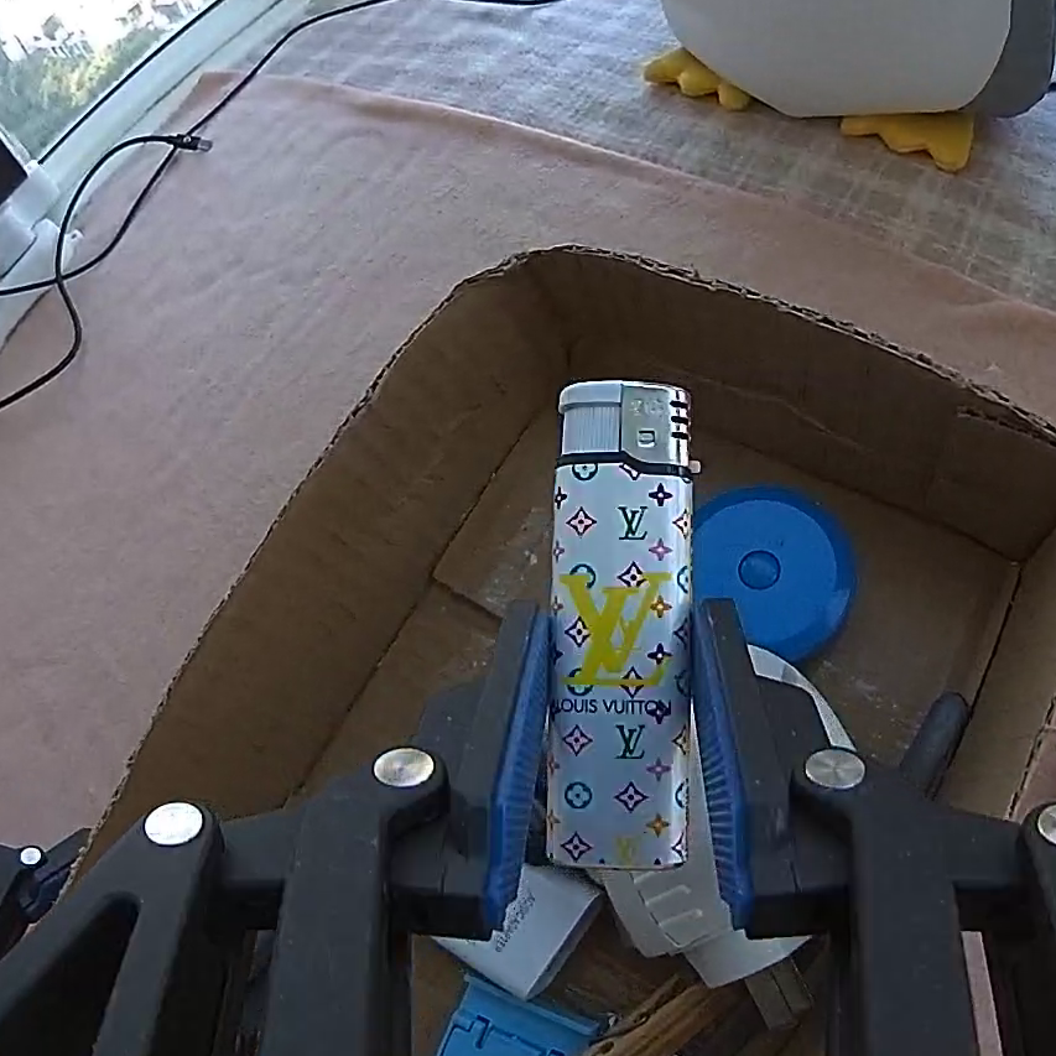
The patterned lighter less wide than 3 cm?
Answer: Yes.
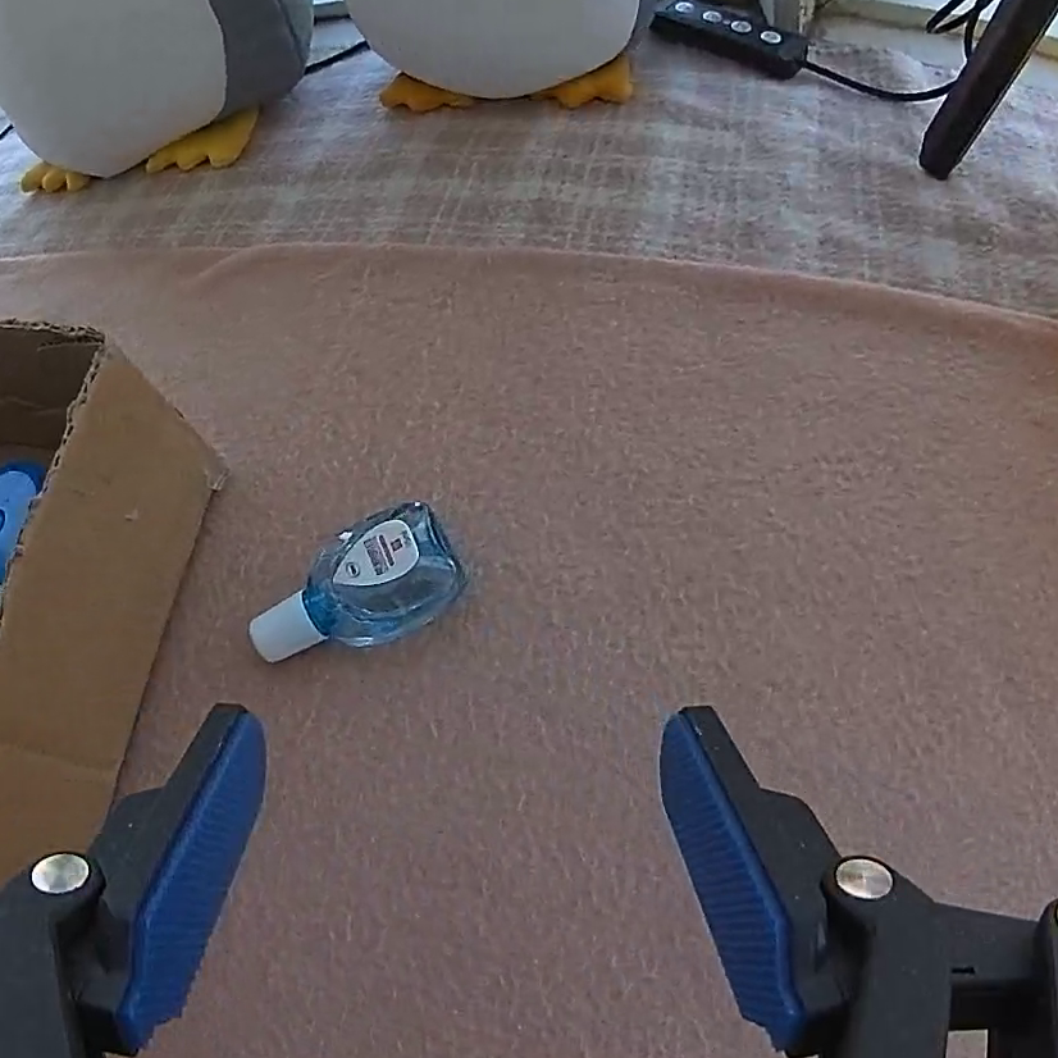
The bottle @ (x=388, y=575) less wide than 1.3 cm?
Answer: No.
